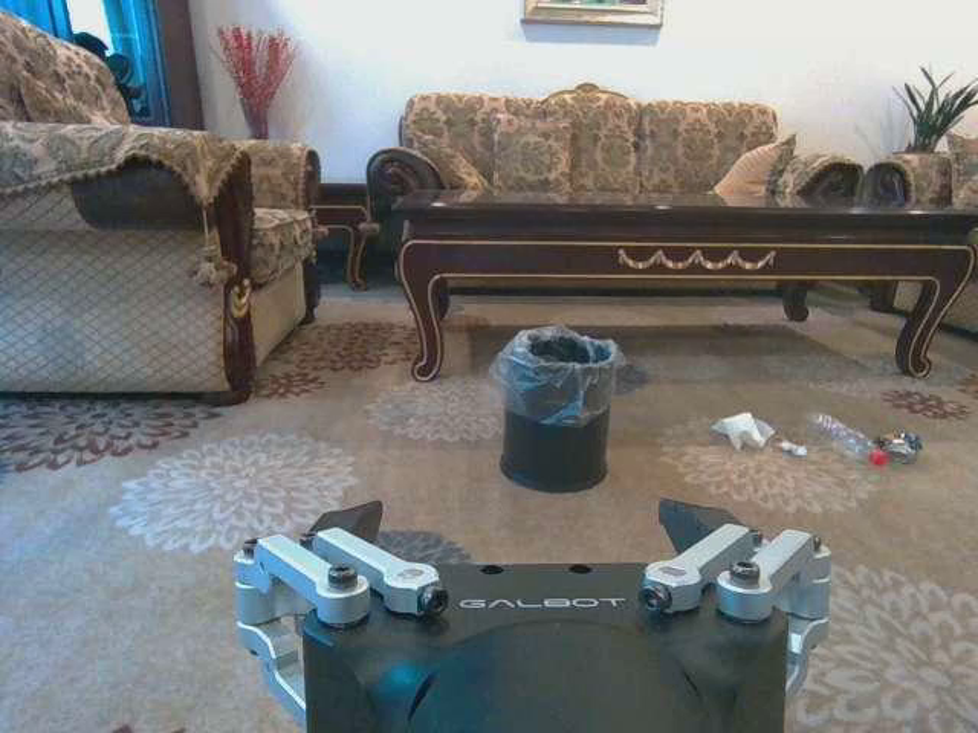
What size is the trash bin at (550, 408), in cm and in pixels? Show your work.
Real size ≈ 34.0 cm
Edges: (539, 489), (562, 328)
Size in the image = sqrt((562 - 539)^2 + (489 - 328)^2) = 163 px
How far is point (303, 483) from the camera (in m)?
1.207
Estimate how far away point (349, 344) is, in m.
2.115
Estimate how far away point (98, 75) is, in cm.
198.5
